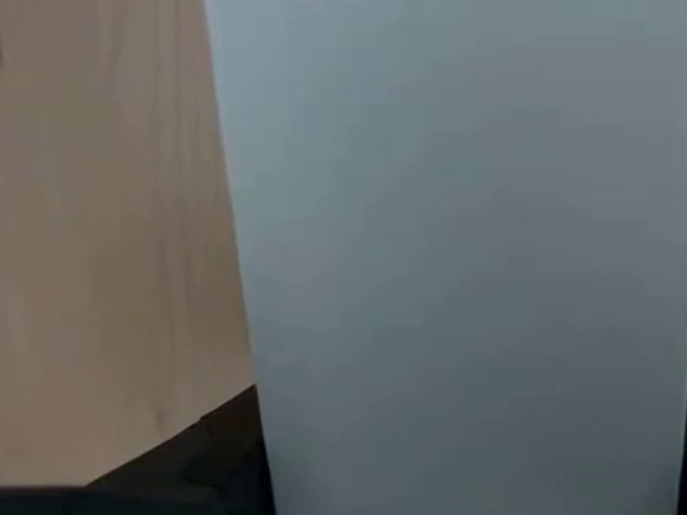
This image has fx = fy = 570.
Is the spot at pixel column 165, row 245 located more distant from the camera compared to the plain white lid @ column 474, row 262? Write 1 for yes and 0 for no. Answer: 1
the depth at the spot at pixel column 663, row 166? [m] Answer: around 0.056 m
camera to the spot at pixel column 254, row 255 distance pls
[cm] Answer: around 6.5 cm
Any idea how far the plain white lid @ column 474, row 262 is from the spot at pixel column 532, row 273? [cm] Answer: around 0.6 cm
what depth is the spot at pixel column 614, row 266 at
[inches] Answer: around 2.3 in
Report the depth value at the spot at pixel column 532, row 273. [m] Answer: around 0.060 m
